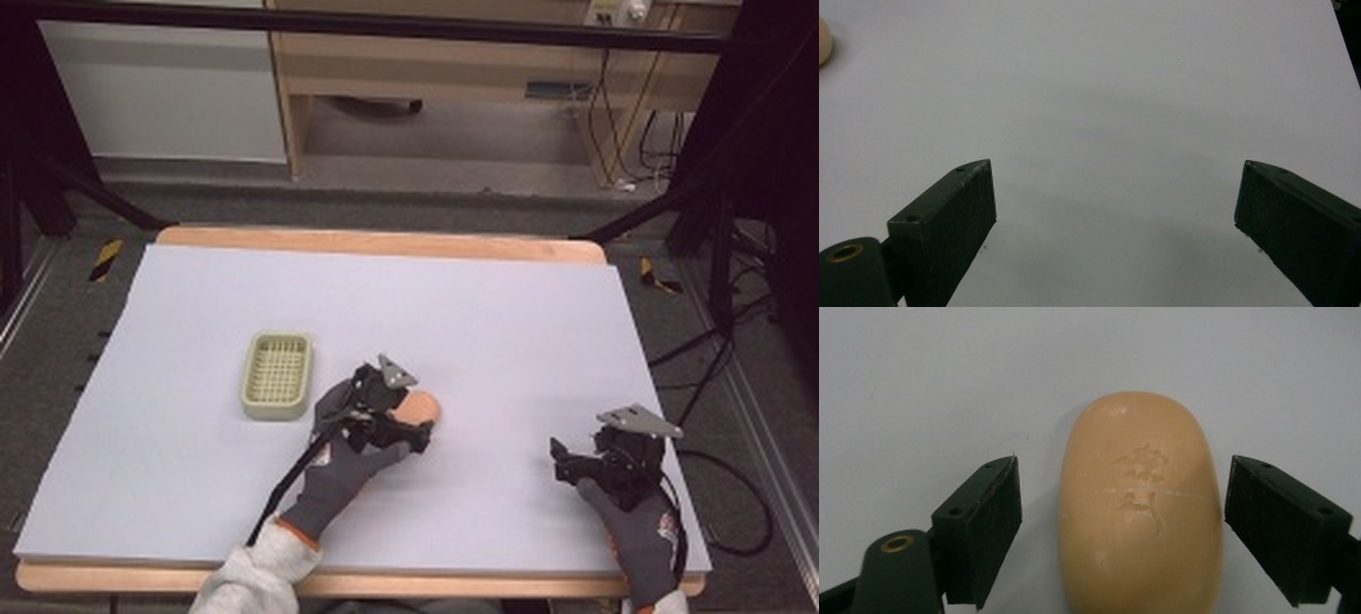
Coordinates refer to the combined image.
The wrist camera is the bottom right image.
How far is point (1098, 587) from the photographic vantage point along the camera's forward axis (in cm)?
9.0

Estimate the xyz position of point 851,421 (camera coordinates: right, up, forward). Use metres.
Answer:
(-0.111, 0.018, 0.138)

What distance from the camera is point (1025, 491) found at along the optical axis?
0.125 m

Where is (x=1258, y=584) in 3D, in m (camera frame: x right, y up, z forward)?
(0.064, -0.047, 0.112)

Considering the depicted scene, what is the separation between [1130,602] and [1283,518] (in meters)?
0.048

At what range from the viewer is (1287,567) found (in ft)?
0.236

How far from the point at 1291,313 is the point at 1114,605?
0.185 meters

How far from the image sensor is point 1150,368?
0.497 ft

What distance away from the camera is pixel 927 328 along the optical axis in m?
0.162

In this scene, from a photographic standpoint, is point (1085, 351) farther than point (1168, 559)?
Yes

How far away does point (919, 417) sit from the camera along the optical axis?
0.139 meters

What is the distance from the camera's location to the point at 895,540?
6.5cm

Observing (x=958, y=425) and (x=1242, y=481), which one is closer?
(x=1242, y=481)

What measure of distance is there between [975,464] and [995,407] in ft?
0.099

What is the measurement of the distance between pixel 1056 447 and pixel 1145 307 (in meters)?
0.101

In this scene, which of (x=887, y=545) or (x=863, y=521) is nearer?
(x=887, y=545)

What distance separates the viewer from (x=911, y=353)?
0.155 m

